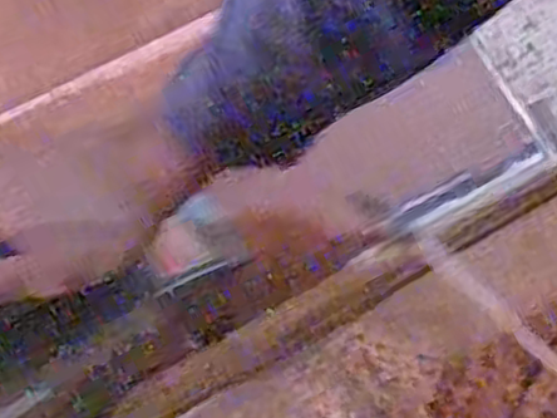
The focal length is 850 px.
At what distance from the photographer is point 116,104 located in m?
0.410

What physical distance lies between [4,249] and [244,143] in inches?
4.85

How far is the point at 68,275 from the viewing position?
0.429 meters

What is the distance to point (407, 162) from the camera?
1.874ft

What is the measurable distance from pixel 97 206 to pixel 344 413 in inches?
38.59

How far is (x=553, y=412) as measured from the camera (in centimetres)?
117.8

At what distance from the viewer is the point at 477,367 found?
133.1 cm

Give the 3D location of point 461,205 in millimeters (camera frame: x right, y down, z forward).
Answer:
(120, -2, 549)

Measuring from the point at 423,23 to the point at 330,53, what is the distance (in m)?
0.046

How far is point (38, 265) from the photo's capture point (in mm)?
422

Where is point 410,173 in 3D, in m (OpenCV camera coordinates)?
(0.089, -0.023, 0.566)

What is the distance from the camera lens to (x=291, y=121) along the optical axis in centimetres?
42.5

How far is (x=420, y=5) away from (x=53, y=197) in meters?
0.193

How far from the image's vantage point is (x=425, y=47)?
411 mm

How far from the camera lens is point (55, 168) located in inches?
16.19

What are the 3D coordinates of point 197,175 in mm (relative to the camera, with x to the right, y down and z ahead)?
(-38, -16, 428)

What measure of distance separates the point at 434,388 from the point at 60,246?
1.007 m
